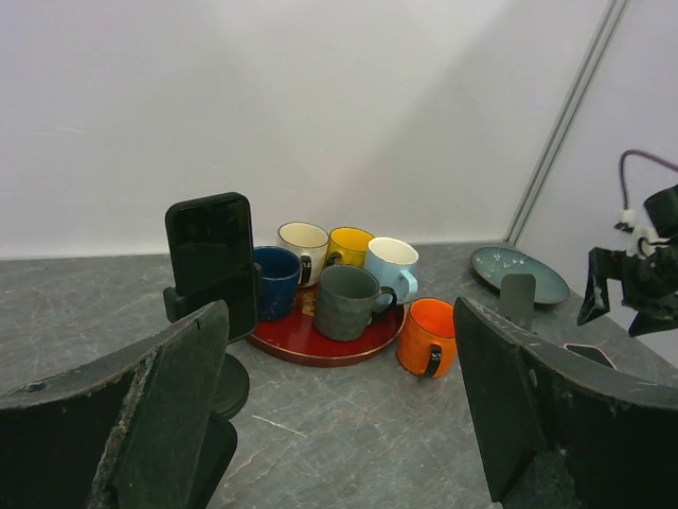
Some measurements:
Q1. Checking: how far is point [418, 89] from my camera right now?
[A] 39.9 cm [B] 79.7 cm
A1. B

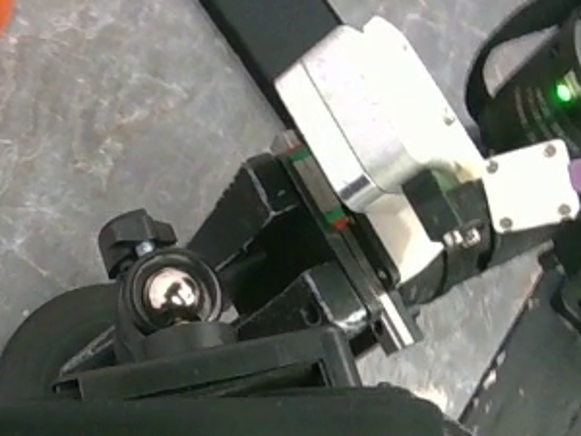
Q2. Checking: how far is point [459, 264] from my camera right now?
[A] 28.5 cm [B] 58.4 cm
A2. A

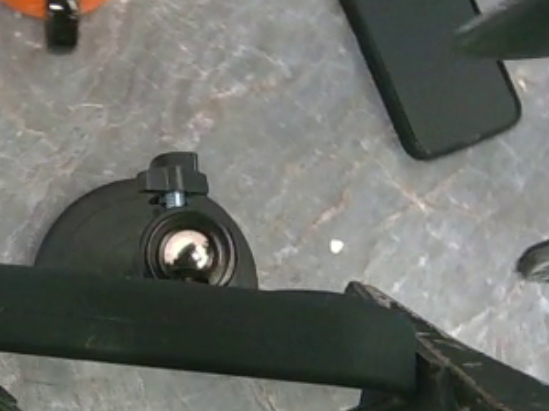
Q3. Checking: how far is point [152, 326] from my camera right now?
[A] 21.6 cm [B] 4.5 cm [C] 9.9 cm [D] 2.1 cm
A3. C

